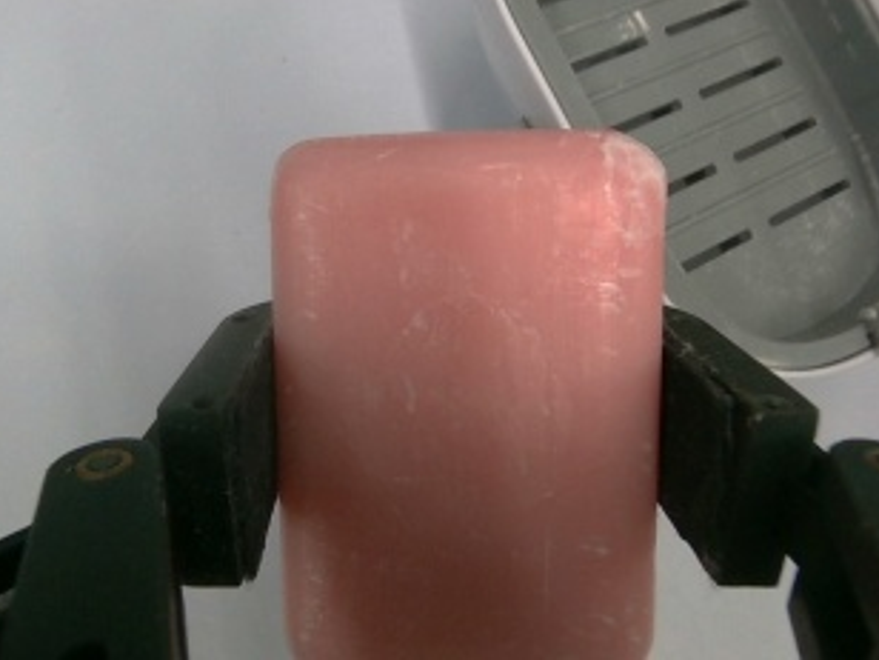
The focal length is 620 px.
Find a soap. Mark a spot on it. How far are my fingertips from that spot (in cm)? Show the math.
Where the fingertips would meet: pixel (456, 352), depth: about 11.2 cm
Soap: pixel (469, 244), depth: about 7.0 cm
Ahead = object depth - fingertip depth = 7.0 - 11.2 = -4.2 cm
Right of the fingertips: about -0.2 cm
Down from the fingertips: about -1.5 cm
Distance = sqrt(ahead^2 + right^2 + down^2) = sqrt((-4.2)^2 + (-0.2)^2 + (-1.5)^2) = 4.5 cm
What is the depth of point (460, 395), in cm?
7.1
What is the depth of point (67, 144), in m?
0.180
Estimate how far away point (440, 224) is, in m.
0.070
